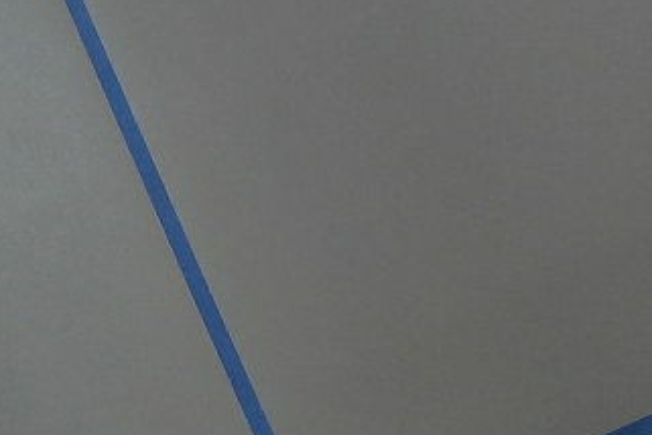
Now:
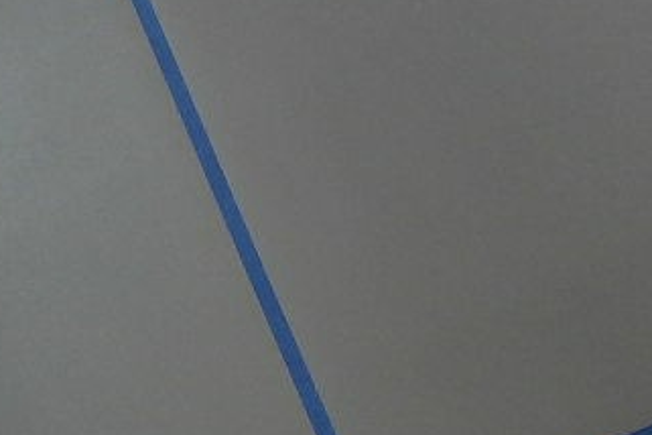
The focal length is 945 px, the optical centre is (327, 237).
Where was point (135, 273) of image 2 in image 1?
[77, 291]
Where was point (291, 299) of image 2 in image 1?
[235, 316]
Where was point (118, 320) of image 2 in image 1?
[62, 339]
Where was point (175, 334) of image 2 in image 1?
[119, 353]
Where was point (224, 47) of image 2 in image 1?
[163, 59]
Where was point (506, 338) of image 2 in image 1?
[452, 352]
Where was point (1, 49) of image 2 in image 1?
out of view
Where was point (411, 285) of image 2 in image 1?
[356, 300]
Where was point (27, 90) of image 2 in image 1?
out of view
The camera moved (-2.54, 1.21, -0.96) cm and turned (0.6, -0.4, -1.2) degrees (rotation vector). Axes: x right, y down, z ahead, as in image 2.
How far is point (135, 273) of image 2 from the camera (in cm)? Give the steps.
Match in image 1: (77, 291)
Lens distortion: small
With the camera's turn undone = (77, 291) rotated by (-0.6, 0.4, 1.2) degrees = (83, 296)
Parallax in x = 83 - 135 = -52 px
Pixels from centre = 83 - 327 = -244 px
Depth = (focal length * move right - pixels from centre * move ahead) / parallax = (945 * (-2.54) - (-244) * (-0.96)) / (-52) = (-2400.3 - 234.24) / (-52) = -2634.54 / (-52) = 50.7 cm
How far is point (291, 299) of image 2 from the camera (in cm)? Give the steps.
Match in image 1: (235, 316)
Lens distortion: small
With the camera's turn undone = (235, 316) rotated by (-0.6, 0.4, 1.2) degrees = (240, 324)
Parallax in x = 240 - 291 = -51 px
Pixels from centre = 240 - 327 = -87 px
Depth = (focal length * move right - pixels from centre * move ahead) / parallax = (945 * (-2.54) - (-87) * (-0.96)) / (-51) = (-2400.3 - 83.52) / (-51) = -2483.82 / (-51) = 48.7 cm
